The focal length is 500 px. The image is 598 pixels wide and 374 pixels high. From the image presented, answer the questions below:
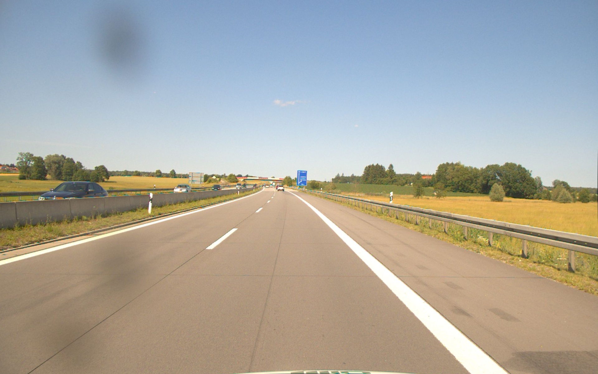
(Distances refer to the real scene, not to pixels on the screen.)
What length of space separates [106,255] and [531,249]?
32.8ft

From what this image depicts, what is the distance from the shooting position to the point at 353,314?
6.04 meters

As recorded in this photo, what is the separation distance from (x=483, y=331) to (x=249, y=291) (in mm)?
3270

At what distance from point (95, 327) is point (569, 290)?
664 centimetres

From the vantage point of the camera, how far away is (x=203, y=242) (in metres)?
13.6

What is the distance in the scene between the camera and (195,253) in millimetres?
11416

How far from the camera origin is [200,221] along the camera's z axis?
71.2 ft

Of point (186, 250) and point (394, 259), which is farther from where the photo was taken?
point (186, 250)

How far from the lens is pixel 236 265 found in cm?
979

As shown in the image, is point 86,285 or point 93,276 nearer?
point 86,285

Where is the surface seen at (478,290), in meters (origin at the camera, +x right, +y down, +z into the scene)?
(2.60, 1.52, 7.49)

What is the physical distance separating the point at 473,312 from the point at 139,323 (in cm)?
395

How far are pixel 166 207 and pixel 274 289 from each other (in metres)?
23.9

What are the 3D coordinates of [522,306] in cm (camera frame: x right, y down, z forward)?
(284, 151, 652)

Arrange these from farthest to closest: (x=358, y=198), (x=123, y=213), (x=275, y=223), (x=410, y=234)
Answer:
1. (x=358, y=198)
2. (x=123, y=213)
3. (x=275, y=223)
4. (x=410, y=234)

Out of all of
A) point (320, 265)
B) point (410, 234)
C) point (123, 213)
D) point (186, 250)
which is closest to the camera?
point (320, 265)

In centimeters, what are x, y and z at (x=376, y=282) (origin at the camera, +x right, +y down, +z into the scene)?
(119, 152, 819)

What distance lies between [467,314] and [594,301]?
2.16 meters

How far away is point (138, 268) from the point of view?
9284 millimetres

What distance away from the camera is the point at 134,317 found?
581 cm

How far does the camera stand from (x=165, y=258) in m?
10.6

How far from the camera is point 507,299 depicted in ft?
22.8

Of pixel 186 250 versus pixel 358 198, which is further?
pixel 358 198
